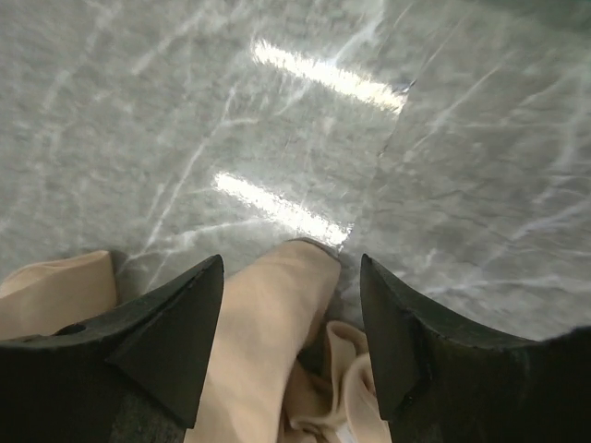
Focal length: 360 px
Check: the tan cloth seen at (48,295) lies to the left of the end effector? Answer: yes
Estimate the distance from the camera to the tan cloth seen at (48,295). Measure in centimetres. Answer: Looks like 26.3 centimeters.
